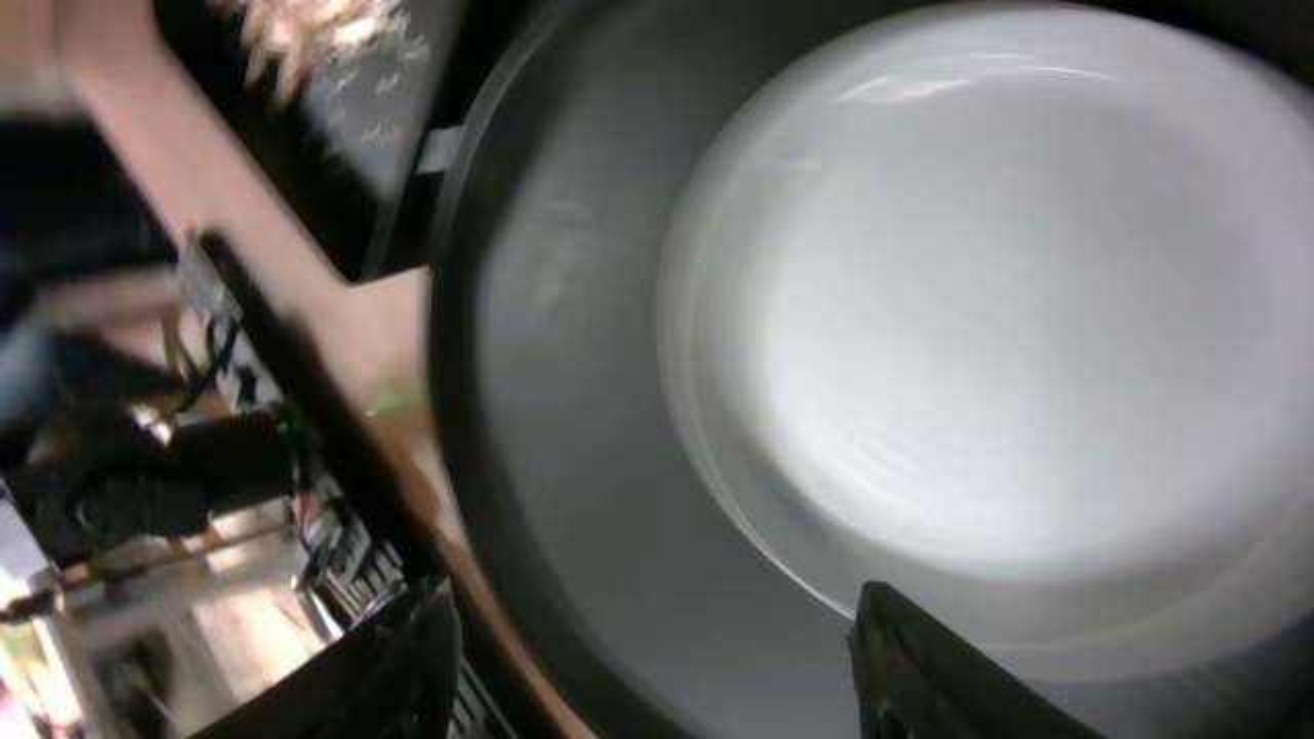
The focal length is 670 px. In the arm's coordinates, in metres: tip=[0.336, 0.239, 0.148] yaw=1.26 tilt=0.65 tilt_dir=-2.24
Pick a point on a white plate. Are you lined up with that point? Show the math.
White plate: pixel (988, 310)
Going straight down, the gripper lands at: (924, 396)
Error right in the picture ~ 0.016 m
Error up in the picture ~ 0.029 m
Picture right, in the arm's axes = (cos(yaw), sin(yaw)) = (cos(1.26), sin(1.26)) = (0.306, 0.952)
Picture up, in the arm's axes = (-sin(yaw), cos(yaw)) = (-0.952, 0.306)
Move = error right * picture right + error up * picture up = 0.016 * (0.306, 0.952) + 0.029 * (-0.952, 0.306) = (-0.023, 0.024) m
New position = tip + move = (0.336, 0.239) + (-0.023, 0.024) = (0.313, 0.263) m
Distance to move = sqrt((-0.023)**2 + 0.024**2) = 0.033 m
Lined up (within 0.02 m)? 0.033 >= 0.02, so no
